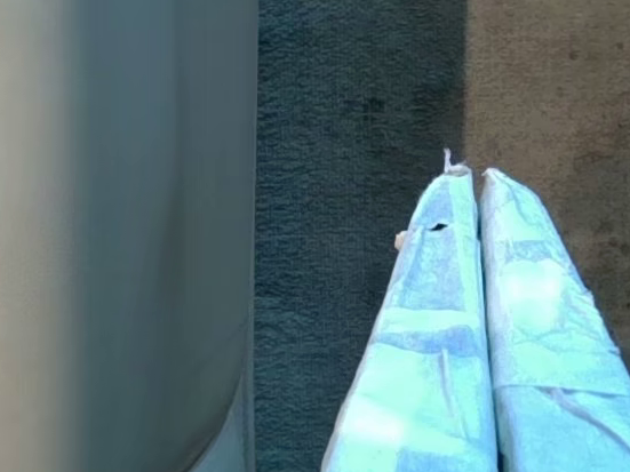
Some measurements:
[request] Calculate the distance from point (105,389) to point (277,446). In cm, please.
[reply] 43.5
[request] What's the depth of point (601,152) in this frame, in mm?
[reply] 561
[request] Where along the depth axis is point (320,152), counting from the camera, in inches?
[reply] 23.4
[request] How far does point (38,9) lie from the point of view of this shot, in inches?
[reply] 7.0
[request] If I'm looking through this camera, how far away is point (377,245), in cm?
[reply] 59.3
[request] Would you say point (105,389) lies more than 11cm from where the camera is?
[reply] yep
